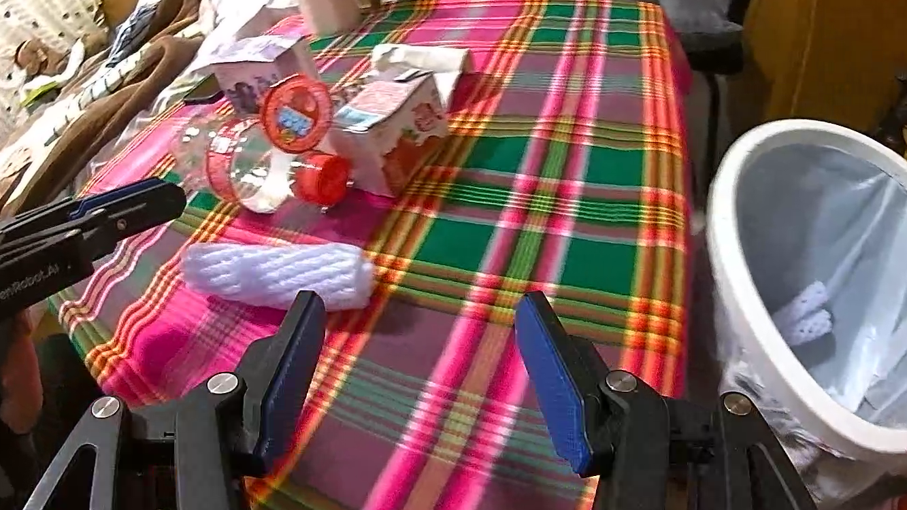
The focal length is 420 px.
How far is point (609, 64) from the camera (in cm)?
31.8
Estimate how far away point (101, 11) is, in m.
1.91
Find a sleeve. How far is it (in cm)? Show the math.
Pixel: (280, 270)
Edge pixels: (277, 245), (277, 309)
Size in pixels = 309 - 245 = 64 px
Physical size: about 3.2 cm
Distance = focal length * physical size / size in pixels = 420 * 3.2 / 64 = 21.0 cm
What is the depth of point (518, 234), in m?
0.21
